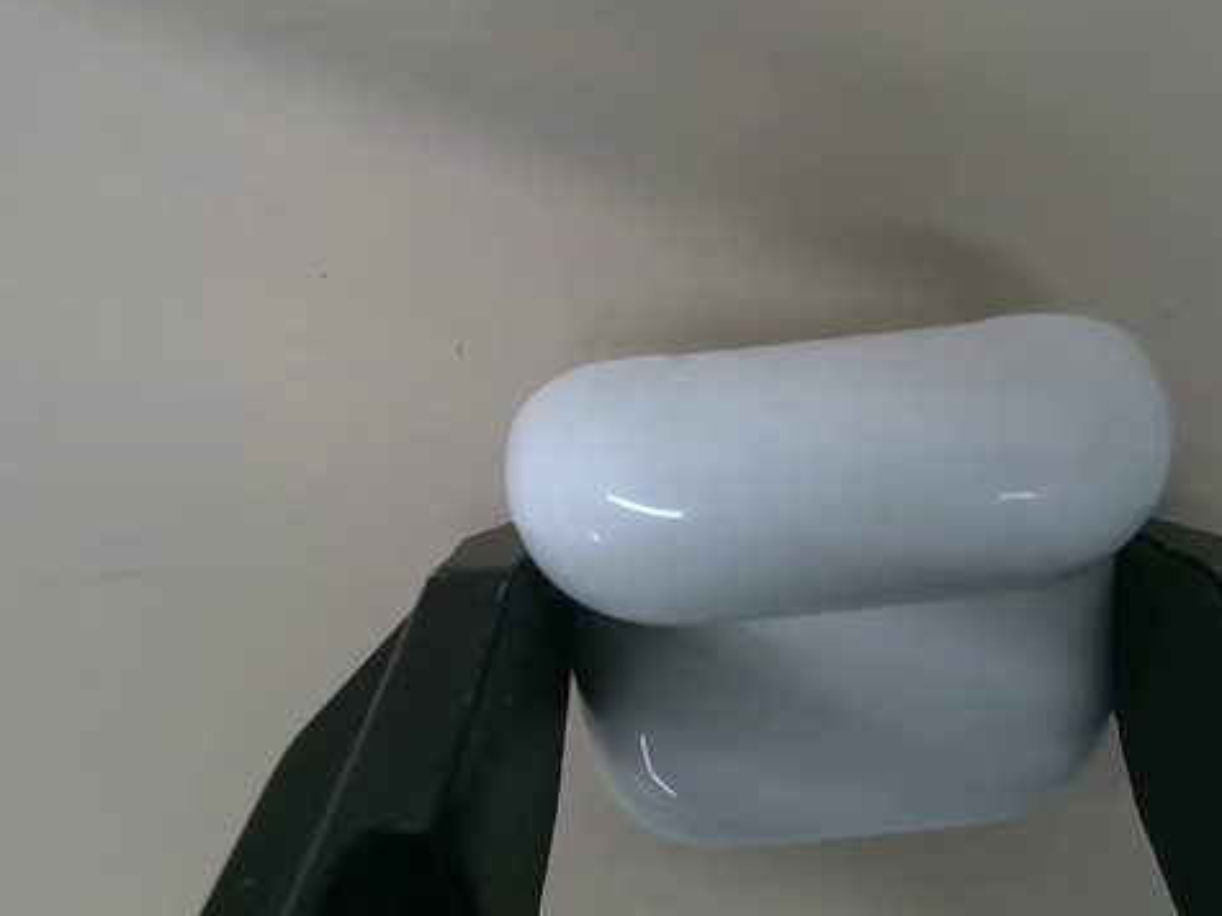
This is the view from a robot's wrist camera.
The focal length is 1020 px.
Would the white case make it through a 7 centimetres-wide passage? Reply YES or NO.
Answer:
YES.
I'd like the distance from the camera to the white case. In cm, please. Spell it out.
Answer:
Eight centimetres.
